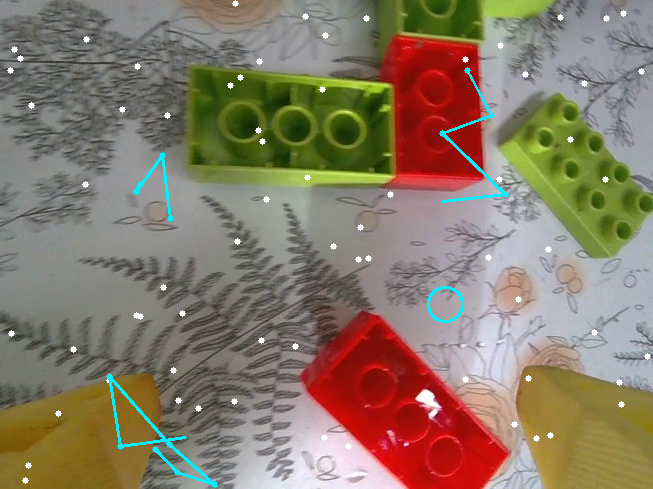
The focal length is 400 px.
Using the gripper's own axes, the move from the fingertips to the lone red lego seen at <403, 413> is 1 inch right, 1 inch down and 1 inch forward.
